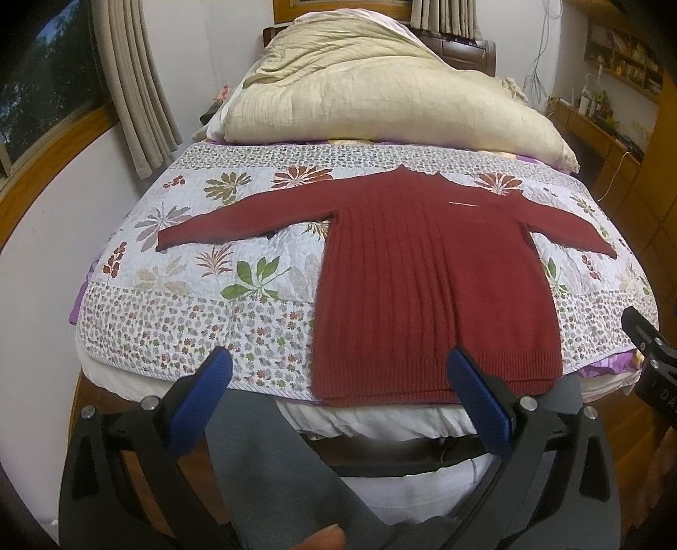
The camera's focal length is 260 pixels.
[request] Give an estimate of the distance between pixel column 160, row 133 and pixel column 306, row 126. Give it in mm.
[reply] 940 mm
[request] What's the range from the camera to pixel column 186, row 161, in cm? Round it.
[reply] 73 cm
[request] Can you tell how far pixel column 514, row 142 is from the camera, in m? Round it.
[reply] 0.74 m
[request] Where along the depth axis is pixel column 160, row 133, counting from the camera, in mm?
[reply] 1006 mm
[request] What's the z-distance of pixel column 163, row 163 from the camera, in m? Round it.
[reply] 1.19 m
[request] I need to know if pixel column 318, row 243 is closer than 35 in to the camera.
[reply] yes
